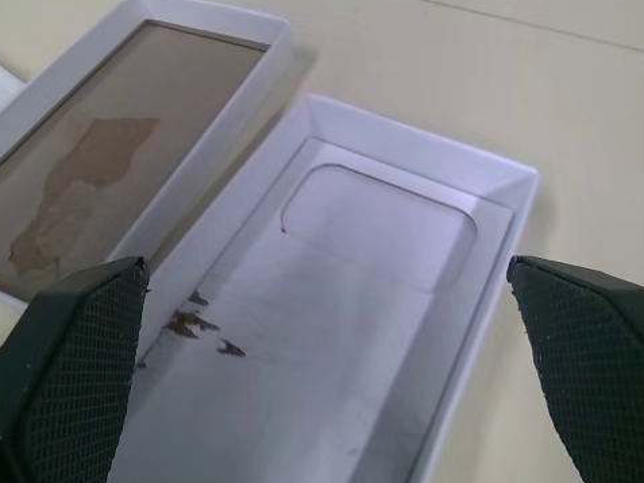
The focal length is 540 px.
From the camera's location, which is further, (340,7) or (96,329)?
(340,7)

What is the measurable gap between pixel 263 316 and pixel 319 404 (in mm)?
39

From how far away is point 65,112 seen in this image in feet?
0.855

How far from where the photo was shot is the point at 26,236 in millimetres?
217

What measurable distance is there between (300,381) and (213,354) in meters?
0.032

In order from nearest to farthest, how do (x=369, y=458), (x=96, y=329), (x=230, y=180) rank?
(x=96, y=329)
(x=369, y=458)
(x=230, y=180)

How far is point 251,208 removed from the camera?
0.743 ft

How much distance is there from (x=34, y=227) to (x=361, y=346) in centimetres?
14.6

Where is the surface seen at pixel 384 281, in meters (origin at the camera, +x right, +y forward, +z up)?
(0.024, 0.211, -0.016)

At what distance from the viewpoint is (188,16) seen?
29.3cm

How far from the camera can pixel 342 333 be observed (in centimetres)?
19.7

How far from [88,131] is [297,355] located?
15.5 centimetres

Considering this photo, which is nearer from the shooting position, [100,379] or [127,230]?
[100,379]

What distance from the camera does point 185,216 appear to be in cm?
22.5

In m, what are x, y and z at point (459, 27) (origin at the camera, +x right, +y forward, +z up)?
(0.078, 0.306, 0.121)

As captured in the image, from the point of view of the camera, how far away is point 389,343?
0.195 metres

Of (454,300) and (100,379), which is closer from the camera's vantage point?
(100,379)

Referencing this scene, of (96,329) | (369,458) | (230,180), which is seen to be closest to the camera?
(96,329)

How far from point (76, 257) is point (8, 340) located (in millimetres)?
156

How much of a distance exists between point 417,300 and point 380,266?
2.1 centimetres

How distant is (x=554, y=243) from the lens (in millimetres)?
217

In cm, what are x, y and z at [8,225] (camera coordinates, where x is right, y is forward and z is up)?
(-13.5, 22.0, 0.7)

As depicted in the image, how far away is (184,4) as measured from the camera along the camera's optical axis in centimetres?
28.8
